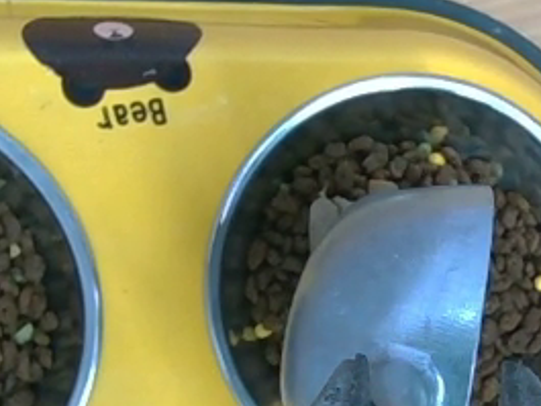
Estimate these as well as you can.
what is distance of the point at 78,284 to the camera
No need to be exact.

The z-distance from the camera to the point at 78,284 is 27 centimetres.

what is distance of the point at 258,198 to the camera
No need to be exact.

The z-distance from the camera to the point at 258,198 is 29 centimetres.

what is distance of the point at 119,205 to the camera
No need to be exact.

The z-distance from the camera to the point at 119,205 is 28 centimetres.

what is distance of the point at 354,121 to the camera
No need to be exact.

The z-distance from the camera to the point at 354,121 is 30 centimetres.

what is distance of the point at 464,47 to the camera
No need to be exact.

The z-distance from the camera to the point at 464,47 is 30 centimetres.

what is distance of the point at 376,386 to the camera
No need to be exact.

The z-distance from the camera to the point at 376,386 is 15 centimetres.

